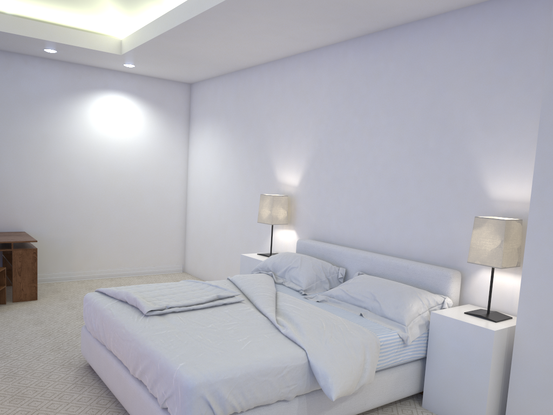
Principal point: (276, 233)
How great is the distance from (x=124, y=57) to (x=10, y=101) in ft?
4.35

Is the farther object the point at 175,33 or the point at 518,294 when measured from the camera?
the point at 175,33

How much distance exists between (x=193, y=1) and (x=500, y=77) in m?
2.23

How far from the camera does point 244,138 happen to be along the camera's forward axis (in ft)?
17.2

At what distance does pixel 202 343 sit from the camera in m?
2.34

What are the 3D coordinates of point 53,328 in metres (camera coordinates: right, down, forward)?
(-1.85, 0.79, 3.96)

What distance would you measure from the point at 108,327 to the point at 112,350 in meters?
0.13

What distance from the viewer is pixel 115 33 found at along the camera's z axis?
16.2ft

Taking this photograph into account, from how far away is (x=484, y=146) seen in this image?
3.00 m

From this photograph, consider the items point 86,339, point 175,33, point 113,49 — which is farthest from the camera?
point 113,49

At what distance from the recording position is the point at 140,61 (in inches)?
203

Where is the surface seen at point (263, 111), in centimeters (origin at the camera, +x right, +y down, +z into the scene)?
(-13, -126, 493)

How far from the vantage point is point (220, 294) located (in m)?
3.07

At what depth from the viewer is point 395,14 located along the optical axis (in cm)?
328

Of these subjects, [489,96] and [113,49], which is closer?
[489,96]

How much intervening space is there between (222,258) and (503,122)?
357 cm

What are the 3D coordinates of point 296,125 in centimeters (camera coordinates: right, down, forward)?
(19, -101, 450)

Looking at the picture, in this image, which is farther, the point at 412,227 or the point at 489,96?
the point at 412,227

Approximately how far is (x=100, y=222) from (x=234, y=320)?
3.66 metres

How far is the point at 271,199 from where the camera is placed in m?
4.41

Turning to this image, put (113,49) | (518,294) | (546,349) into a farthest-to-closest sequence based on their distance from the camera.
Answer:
(113,49) > (518,294) > (546,349)

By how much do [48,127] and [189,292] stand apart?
10.8 feet

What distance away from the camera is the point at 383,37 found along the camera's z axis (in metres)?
3.63
